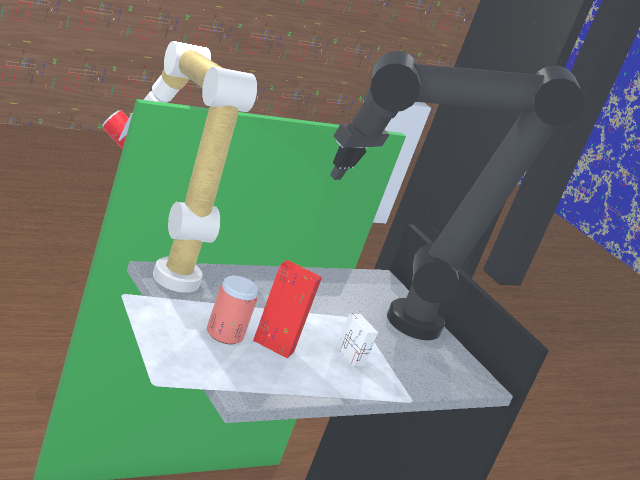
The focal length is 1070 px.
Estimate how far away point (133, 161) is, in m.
2.424
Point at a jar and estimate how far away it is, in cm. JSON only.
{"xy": [232, 310], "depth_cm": 216.2}
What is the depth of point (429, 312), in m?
2.504
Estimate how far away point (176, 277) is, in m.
2.311
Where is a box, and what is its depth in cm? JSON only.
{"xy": [287, 308], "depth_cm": 219.5}
